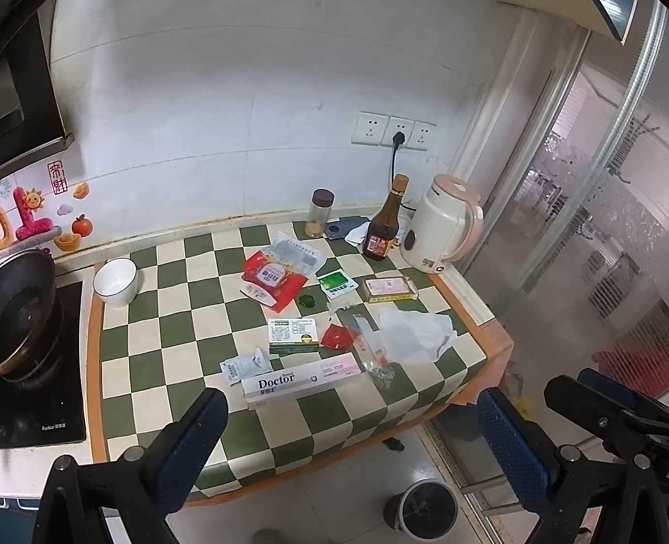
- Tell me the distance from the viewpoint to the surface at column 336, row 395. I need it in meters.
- 0.499 meters
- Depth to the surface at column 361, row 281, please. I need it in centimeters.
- 72.4 centimeters
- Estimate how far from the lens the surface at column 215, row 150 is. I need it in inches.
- 23.3 inches
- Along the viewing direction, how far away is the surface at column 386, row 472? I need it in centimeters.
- 106.1 centimeters
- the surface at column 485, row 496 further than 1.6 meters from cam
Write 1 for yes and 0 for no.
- 0
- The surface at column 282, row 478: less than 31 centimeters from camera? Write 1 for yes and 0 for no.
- 0
